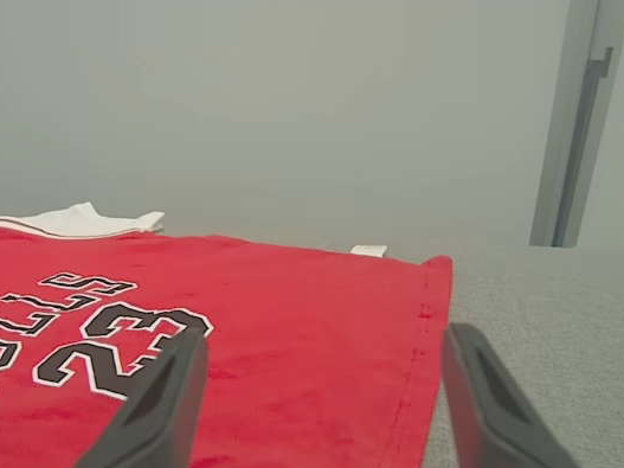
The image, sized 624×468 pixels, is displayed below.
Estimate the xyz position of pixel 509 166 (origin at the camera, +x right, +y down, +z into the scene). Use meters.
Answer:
(0.268, -0.090, 0.804)

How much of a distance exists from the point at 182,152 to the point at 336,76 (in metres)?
0.253

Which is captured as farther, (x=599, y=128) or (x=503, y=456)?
(x=599, y=128)

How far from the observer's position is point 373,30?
0.770 metres

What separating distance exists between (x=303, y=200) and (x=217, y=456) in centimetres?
64.1

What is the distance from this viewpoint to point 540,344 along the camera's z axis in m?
0.357

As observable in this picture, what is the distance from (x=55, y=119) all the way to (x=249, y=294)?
636mm

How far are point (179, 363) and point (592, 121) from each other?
0.789 metres

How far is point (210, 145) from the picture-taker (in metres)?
0.869

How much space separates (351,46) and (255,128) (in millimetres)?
173

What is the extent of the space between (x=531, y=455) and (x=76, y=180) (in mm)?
950

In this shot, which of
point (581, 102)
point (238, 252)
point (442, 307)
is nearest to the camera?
point (442, 307)

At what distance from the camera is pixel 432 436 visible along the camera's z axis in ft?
0.920

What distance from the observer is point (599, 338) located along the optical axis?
0.369 meters

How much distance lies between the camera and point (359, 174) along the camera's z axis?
844mm

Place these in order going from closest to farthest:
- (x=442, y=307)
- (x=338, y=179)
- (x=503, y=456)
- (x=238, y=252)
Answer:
(x=503, y=456), (x=442, y=307), (x=238, y=252), (x=338, y=179)

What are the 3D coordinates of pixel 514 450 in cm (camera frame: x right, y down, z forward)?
(2.7, 2.9, 7.6)

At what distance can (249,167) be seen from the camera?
87.1cm

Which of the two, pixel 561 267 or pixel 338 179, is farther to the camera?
pixel 338 179

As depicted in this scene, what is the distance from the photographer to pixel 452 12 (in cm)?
74.7

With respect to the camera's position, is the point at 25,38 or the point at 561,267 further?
the point at 25,38

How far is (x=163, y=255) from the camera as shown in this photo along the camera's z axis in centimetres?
46.7

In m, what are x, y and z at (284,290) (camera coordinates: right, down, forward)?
(-0.019, 0.041, 0.410)
